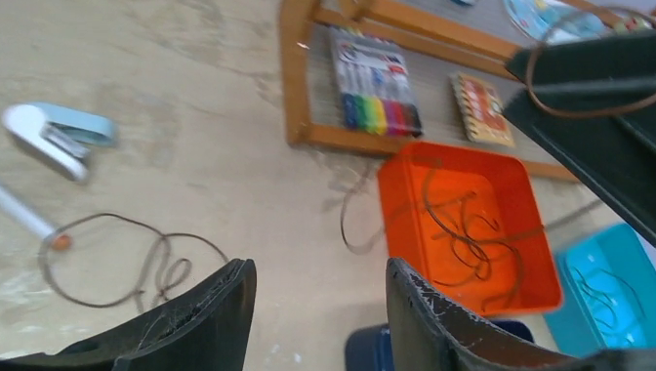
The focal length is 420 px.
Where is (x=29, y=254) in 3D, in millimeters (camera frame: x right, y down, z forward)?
(-214, 50, 304)

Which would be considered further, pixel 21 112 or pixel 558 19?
pixel 558 19

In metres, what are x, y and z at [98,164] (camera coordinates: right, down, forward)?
(-0.189, -0.017, 0.349)

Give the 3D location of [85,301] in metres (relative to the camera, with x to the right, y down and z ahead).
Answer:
(-0.177, 0.085, 0.307)

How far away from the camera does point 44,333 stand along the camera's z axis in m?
0.289

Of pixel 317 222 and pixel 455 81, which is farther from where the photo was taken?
pixel 455 81

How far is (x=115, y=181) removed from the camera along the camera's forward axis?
1.149 ft

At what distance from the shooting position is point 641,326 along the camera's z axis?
57.6 cm

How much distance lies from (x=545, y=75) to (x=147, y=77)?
1.111 ft

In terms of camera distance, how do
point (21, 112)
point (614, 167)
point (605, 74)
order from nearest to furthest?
point (614, 167), point (605, 74), point (21, 112)

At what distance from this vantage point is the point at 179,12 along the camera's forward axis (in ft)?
1.463

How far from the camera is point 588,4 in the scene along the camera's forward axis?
0.526 meters

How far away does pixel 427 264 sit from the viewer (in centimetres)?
38.8

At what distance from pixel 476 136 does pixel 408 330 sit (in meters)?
0.477

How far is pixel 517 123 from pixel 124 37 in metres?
0.381

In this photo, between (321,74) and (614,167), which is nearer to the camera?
(614,167)

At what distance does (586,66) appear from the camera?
0.215m

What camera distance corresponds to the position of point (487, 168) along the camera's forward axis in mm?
528

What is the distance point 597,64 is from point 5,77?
16.57 inches

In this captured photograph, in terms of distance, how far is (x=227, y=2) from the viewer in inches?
18.88

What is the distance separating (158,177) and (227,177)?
0.060m

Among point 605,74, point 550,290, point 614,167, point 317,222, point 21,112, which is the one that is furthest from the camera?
point 550,290

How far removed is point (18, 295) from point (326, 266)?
0.790ft
